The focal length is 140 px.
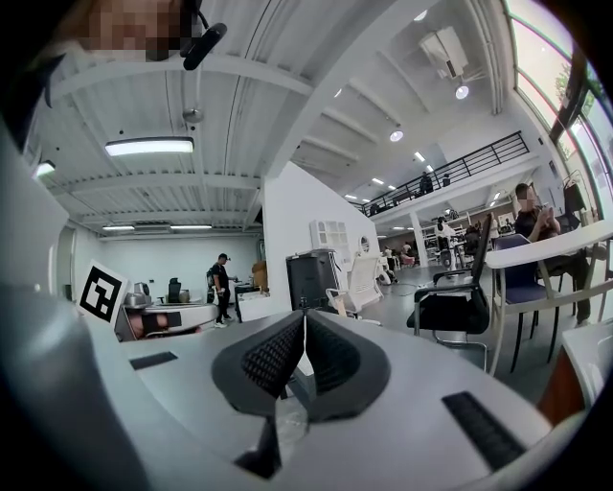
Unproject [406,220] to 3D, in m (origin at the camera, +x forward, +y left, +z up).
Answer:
(5.903, -4.586, 1.002)

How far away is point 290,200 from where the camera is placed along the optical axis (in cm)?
326.2

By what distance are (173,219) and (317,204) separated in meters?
3.995

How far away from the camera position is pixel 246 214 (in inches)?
156.46

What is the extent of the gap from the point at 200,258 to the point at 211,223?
4.134 ft

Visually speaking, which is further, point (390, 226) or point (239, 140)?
point (390, 226)

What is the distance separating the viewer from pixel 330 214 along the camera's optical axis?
3861 millimetres

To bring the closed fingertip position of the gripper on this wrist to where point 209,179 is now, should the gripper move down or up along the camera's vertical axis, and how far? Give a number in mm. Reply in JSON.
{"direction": "up", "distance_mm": 1129}

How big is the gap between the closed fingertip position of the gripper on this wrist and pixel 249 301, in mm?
1898

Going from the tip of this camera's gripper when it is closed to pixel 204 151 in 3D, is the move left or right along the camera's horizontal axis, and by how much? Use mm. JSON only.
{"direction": "left", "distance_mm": 1476}

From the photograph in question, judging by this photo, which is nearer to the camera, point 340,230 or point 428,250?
point 340,230

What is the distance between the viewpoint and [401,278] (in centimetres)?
404.9

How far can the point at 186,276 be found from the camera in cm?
382.4

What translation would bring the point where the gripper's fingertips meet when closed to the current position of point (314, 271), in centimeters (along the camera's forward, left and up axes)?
(167.2, -10.1, -32.0)

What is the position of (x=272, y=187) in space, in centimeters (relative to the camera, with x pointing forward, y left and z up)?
(224.9, 56.3, 88.5)

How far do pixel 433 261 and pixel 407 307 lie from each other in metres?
4.443

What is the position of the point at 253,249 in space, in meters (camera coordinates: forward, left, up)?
(4.981, 1.911, -0.284)

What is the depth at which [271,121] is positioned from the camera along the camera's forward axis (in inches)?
56.97

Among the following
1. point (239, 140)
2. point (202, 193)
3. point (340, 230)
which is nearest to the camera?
point (239, 140)

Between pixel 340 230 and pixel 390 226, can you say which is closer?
pixel 340 230

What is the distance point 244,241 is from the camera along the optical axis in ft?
16.113

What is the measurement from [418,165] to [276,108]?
270.33 inches

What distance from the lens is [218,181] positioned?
2.217 meters

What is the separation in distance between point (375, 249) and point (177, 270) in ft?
21.475

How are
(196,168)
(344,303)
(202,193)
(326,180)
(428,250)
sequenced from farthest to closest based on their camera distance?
(326,180), (428,250), (202,193), (196,168), (344,303)

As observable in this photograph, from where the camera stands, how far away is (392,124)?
4526 millimetres

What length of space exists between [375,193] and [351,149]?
8.881 feet
